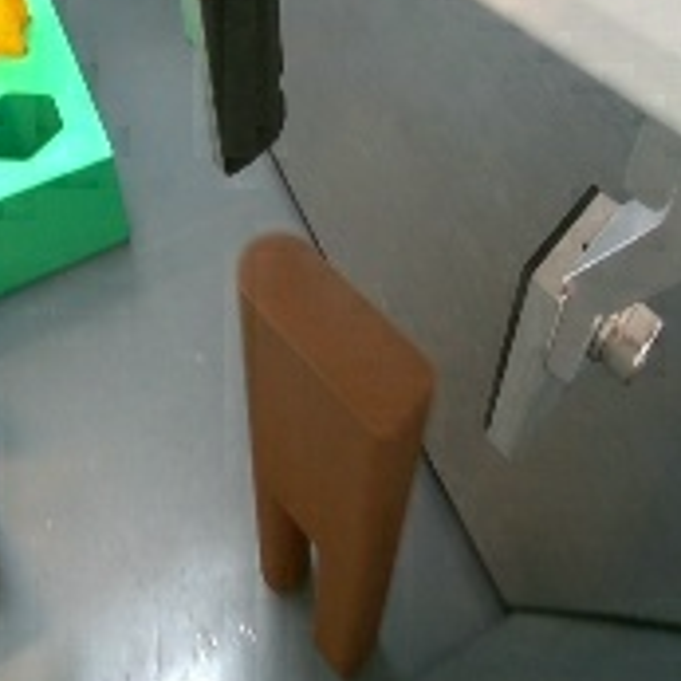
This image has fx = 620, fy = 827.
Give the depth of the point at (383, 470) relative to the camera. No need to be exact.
roughly 16 cm
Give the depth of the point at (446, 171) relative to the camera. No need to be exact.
roughly 33 cm
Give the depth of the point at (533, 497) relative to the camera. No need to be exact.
roughly 28 cm
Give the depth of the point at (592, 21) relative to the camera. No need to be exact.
roughly 7 cm
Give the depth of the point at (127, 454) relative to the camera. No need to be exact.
roughly 32 cm
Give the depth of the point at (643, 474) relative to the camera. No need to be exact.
roughly 25 cm
